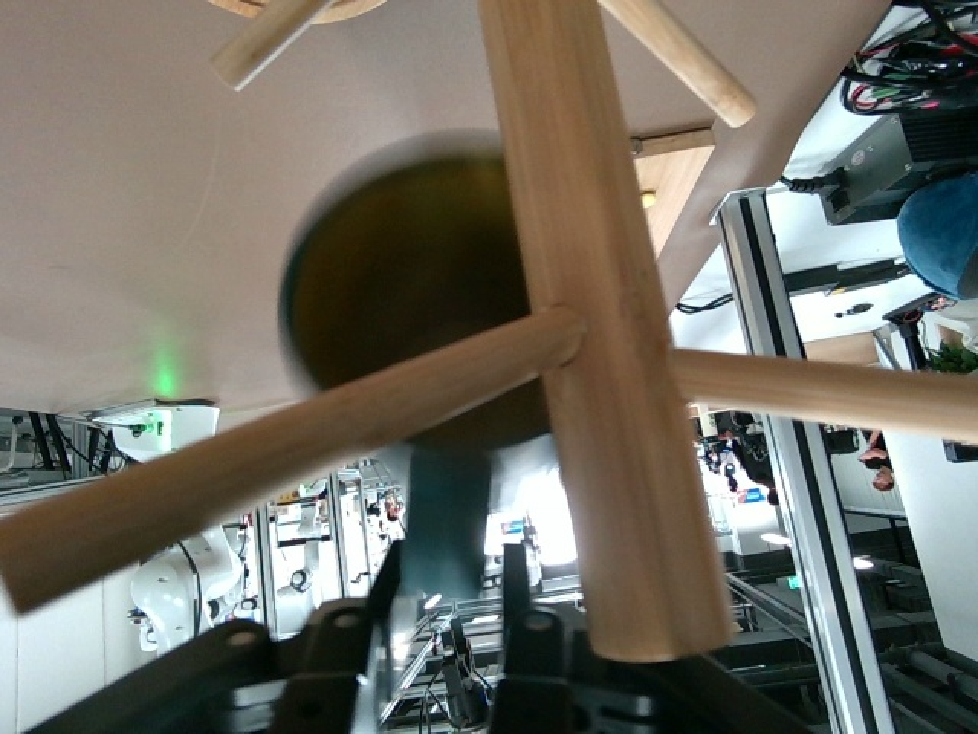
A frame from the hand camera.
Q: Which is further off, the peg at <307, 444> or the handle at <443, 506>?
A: handle
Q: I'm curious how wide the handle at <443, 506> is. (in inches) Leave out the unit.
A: 0.7
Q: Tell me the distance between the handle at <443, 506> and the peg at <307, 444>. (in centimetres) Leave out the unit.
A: 6.0
